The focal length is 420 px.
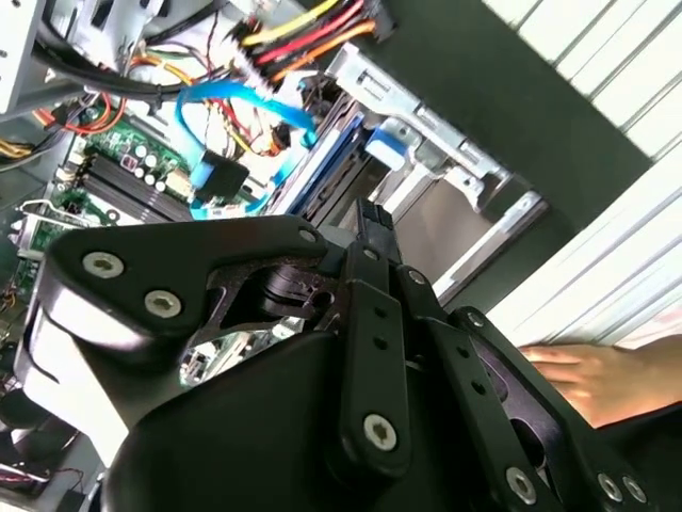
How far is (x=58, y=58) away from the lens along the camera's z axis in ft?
0.704

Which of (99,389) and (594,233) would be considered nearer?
(99,389)

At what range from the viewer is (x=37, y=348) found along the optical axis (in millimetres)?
73

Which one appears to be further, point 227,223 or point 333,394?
point 227,223

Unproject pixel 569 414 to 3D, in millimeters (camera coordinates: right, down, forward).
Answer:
(54, 37, 97)

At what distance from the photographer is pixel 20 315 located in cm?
40.1

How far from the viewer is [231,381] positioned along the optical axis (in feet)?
0.227

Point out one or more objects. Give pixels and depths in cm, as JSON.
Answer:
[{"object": "blue carrier bracket", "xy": [389, 144], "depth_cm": 17.1}]

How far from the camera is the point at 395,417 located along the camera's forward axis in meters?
0.069

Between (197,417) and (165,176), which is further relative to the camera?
(165,176)

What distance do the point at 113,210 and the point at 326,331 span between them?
32.3 cm

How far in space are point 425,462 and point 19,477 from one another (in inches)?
14.56

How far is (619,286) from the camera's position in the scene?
390 mm

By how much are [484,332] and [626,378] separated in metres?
0.378

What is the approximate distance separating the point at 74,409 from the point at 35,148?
1.043 feet

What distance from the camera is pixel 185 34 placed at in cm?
29.3

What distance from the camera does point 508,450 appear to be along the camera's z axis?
7.3cm

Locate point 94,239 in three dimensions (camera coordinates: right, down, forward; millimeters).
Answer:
(-44, -3, 75)
